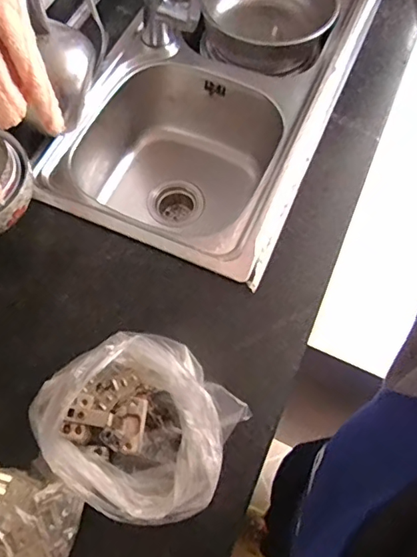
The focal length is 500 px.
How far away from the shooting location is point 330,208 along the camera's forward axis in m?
0.777

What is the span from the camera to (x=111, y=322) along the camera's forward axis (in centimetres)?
66.3

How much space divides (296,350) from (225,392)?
0.128 meters

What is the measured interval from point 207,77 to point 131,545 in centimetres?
76.1

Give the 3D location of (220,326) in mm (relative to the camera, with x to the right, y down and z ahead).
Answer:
(13, 63, 669)

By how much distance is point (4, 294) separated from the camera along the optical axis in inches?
26.51

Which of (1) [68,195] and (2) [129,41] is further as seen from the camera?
(2) [129,41]

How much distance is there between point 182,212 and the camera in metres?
1.030

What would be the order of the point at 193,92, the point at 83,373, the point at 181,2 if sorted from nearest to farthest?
the point at 83,373 < the point at 181,2 < the point at 193,92

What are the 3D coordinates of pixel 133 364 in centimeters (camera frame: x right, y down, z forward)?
(-9.1, 10.4, 59.6)

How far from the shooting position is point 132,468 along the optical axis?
0.578 meters

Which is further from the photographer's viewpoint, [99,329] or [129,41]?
[129,41]

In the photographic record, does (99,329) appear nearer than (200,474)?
No

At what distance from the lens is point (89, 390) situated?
0.590m

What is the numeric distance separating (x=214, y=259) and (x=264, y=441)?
0.252m

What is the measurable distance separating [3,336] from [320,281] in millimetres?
446

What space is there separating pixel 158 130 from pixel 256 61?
0.226m

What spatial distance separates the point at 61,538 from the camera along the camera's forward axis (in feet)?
1.702

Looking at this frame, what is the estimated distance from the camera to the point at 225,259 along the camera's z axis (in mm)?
718

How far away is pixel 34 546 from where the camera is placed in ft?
1.641

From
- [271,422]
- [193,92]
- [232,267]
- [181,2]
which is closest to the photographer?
[271,422]

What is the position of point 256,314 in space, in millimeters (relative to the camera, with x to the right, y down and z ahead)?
(62, 49, 685)

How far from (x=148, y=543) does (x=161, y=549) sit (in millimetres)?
16
